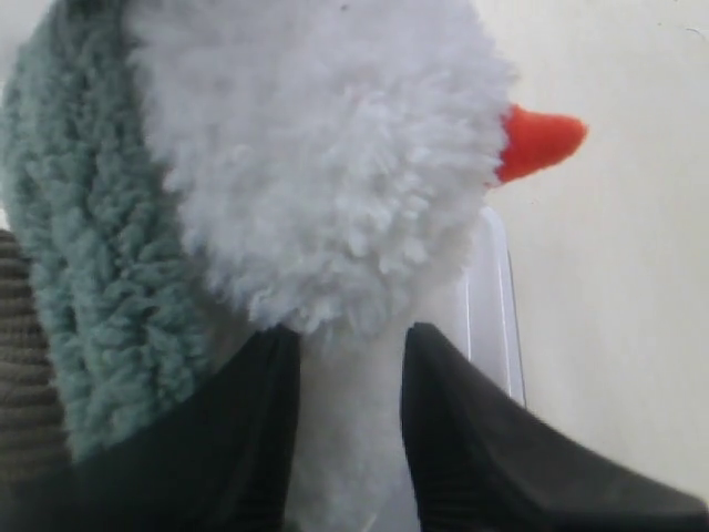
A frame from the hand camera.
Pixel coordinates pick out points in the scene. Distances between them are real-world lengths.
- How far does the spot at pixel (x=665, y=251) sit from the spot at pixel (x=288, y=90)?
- Around 21.1 centimetres.
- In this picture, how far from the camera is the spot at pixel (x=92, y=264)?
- About 10.5 centimetres.
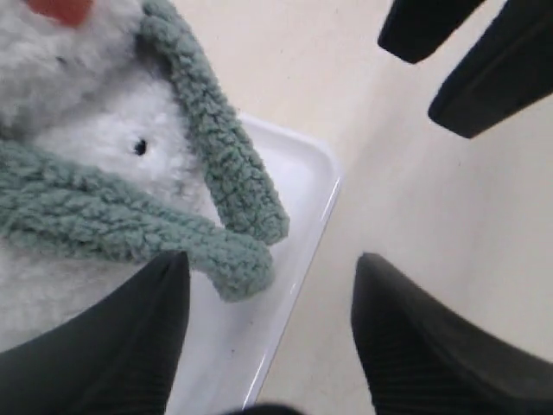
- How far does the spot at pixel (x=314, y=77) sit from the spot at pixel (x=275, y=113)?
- Around 5.6 centimetres.
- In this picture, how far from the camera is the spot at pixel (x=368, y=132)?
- About 32.4 centimetres.
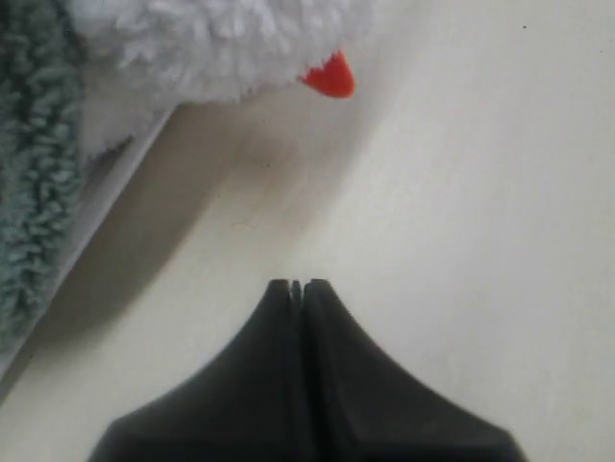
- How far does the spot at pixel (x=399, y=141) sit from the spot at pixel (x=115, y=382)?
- Around 13.9 centimetres.
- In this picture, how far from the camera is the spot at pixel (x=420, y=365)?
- About 15.3 centimetres.
